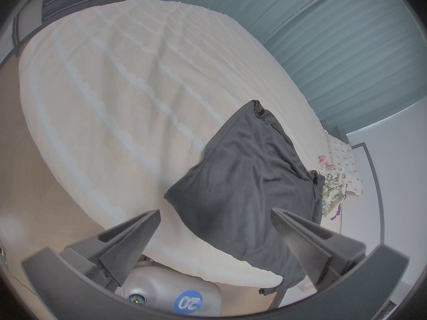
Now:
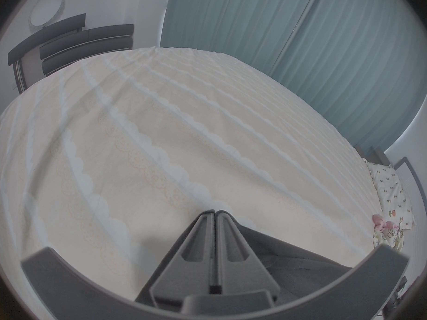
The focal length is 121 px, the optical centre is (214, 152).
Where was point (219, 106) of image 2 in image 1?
[230, 53]
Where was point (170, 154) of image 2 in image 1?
[216, 62]
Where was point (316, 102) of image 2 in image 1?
[297, 76]
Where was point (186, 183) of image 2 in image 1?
[223, 72]
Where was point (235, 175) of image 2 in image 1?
[238, 77]
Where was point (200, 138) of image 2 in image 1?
[225, 62]
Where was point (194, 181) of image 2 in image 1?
[226, 72]
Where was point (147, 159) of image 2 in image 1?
[209, 61]
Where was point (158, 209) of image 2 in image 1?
[217, 74]
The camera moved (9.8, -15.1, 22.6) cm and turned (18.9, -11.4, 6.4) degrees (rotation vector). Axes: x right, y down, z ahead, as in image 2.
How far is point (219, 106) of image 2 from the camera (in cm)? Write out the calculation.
Same point in image 1: (230, 53)
Lens distortion: too large to triangulate
Depth by eye ≈ 22.7 cm
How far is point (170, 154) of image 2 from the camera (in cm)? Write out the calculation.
Same point in image 1: (216, 62)
Lens distortion: too large to triangulate
Depth by eye ≈ 13.0 cm
